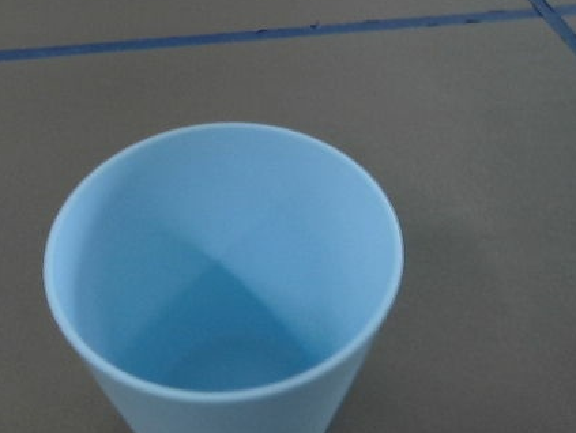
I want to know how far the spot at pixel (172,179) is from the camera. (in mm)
162 millimeters.
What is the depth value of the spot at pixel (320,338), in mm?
188 millimeters.
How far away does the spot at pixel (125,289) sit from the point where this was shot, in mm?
167 millimeters.
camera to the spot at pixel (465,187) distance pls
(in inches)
10.7 inches.
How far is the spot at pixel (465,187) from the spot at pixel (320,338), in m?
0.116 meters.
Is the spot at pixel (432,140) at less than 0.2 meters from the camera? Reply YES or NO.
NO.
